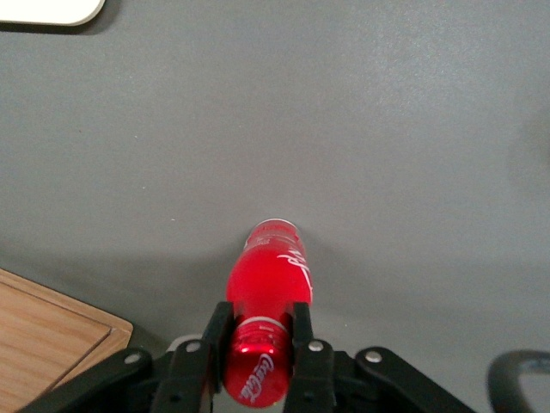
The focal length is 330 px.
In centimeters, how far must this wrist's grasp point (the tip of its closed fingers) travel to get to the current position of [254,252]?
5.6

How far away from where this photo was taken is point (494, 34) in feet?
0.901

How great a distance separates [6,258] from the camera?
308mm

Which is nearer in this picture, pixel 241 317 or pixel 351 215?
pixel 241 317

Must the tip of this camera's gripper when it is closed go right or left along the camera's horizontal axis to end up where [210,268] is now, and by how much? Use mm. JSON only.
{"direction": "left", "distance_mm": 54}

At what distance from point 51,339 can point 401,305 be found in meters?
0.298

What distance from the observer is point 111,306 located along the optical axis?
1.033 ft

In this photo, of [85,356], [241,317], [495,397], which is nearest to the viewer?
[241,317]

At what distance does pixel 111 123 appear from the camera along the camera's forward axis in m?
0.288

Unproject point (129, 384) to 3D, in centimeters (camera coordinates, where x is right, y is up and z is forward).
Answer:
(-4.4, -5.2, 9.7)

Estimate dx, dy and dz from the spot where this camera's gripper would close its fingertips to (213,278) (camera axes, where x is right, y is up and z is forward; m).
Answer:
(-0.052, -0.014, 0.155)

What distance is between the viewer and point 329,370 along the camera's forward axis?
0.095 metres

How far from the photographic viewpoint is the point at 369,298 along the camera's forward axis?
312 millimetres

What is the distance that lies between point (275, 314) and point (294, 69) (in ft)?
0.693

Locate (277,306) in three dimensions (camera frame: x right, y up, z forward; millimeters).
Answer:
(-1, -47, 156)

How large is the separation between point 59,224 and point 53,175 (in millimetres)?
44

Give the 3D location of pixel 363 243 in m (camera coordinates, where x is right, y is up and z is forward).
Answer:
(0.077, -0.033, 0.303)

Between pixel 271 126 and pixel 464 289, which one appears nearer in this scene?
pixel 271 126

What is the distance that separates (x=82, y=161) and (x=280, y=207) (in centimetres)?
18.2

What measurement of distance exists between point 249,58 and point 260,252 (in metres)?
0.172

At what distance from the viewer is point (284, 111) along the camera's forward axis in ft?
0.937

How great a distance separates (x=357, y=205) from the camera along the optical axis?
29.8cm

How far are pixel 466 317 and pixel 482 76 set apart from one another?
0.721ft

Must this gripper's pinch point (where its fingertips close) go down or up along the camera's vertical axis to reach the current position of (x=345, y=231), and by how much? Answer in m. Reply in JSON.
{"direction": "up", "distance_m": 0.031}

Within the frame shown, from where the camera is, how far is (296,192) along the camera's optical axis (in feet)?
0.973

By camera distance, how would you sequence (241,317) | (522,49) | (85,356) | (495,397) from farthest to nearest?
1. (495,397)
2. (522,49)
3. (85,356)
4. (241,317)
